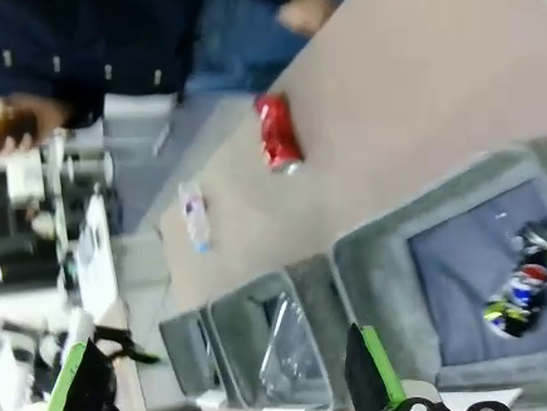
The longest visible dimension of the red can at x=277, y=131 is 0.13m.
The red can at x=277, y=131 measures 0.06m across.
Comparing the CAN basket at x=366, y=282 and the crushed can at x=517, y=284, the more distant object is the CAN basket.
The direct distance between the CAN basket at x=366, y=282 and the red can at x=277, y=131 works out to 0.30m.
